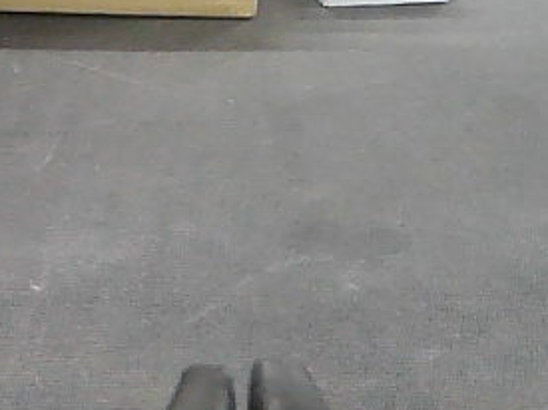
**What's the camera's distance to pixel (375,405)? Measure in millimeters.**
412 millimeters

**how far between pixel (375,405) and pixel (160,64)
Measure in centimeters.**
50.1 centimeters

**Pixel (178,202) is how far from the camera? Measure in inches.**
23.3 inches

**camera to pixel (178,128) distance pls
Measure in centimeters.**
70.5 centimeters

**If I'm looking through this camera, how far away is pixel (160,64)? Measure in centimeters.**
84.7 centimeters

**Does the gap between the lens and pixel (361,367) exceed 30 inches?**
No

